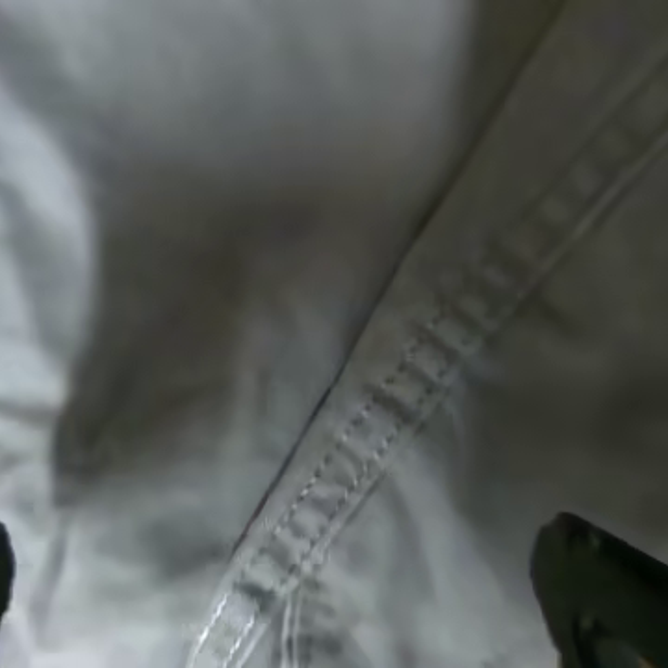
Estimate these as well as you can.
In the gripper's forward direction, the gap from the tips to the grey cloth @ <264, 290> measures 3.2 cm.
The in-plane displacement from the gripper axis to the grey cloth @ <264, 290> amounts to 0.2 cm left and 3.1 cm up.
